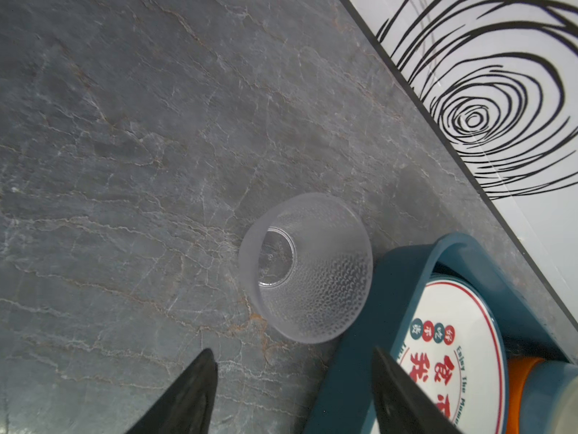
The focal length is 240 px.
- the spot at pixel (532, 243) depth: 414 millimeters.
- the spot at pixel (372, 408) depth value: 142 millimeters.
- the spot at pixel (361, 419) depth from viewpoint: 142 millimeters.
